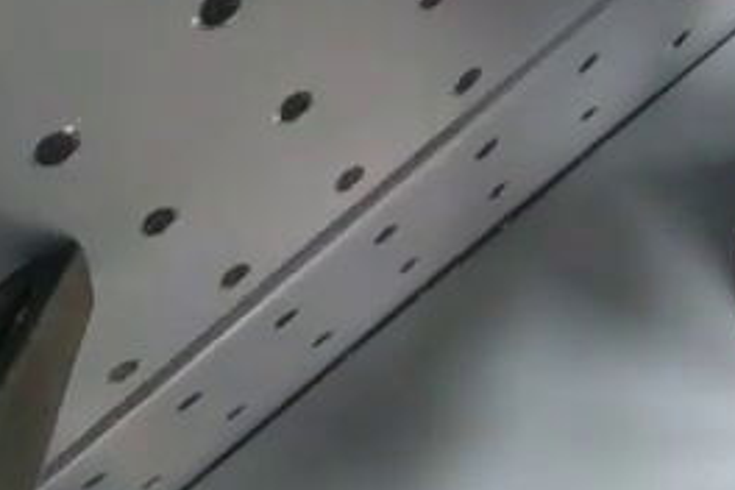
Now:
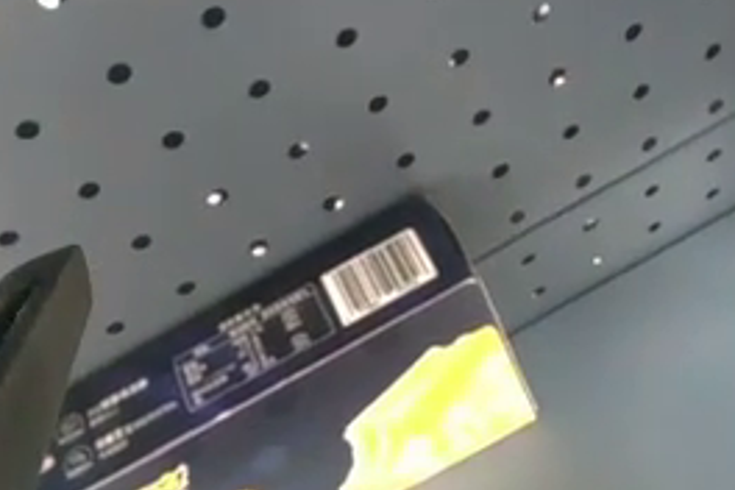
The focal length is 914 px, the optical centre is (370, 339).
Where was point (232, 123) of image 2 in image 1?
out of view
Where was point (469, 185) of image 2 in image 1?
out of view
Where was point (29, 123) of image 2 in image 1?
out of view
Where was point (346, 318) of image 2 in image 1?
out of view
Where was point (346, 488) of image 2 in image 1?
out of view
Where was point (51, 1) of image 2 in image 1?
out of view
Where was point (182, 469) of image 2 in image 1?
out of view
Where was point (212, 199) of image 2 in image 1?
out of view
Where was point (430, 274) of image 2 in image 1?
out of view
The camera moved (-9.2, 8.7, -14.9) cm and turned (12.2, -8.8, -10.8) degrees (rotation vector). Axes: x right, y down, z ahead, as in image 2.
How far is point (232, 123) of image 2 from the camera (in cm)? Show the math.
Match in image 1: out of view, so can't triangulate
Depth by eye: about 24.2 cm
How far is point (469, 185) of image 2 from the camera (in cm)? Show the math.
Match in image 1: out of view, so can't triangulate
Depth by eye: about 29.6 cm
